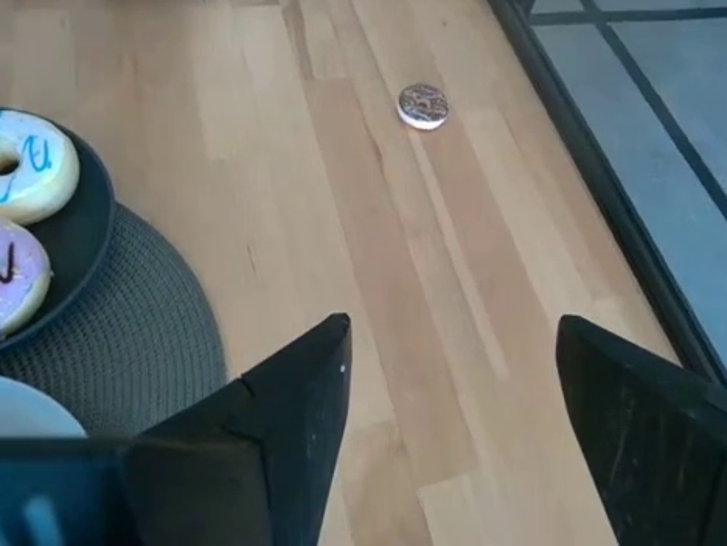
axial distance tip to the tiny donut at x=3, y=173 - 0.247 m.
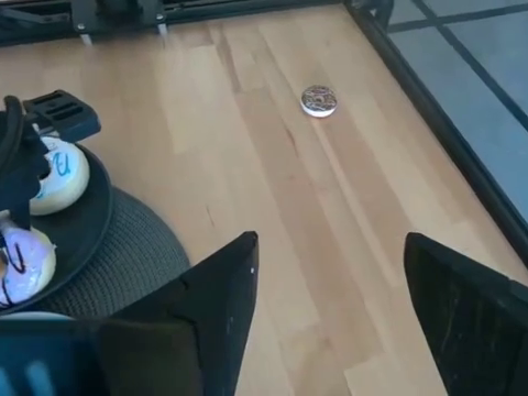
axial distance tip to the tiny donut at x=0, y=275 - 0.160 m.
